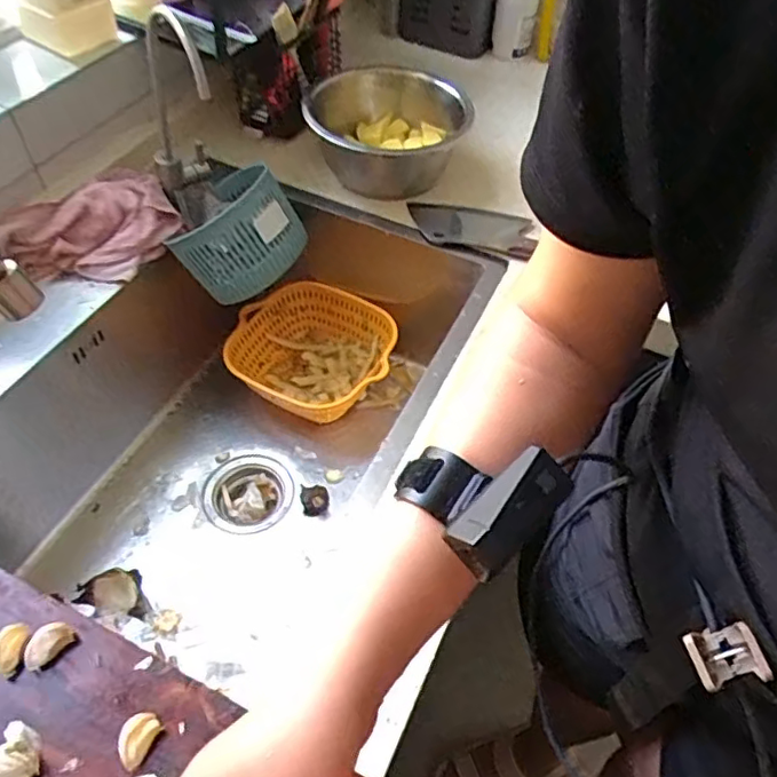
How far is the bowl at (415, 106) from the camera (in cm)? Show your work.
Endpoints: (302, 116), (474, 116)
True size ≈ 22.7 cm
Size in pixels = 474 - 302 = 172 px
Focal length ≈ 660 px
Distance = focal length * true size / size in pixels = 660 * 22.7 / 172 = 87.1 cm
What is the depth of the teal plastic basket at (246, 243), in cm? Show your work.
Endpoints: (192, 276), (287, 194)
True size ≈ 15.1 cm
Size in pixels = sqrt((287 - 192)^2 + (276 - 194)^2) = 125 px
Distance = focal length * true size / size in pixels = 660 * 15.1 / 125 = 79.7 cm
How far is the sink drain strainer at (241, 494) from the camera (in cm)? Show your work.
Endpoints: (200, 493), (293, 493)
True size ≈ 11.8 cm
Size in pixels = 293 - 200 = 93 px
Distance = focal length * true size / size in pixels = 660 * 11.8 / 93 = 83.7 cm
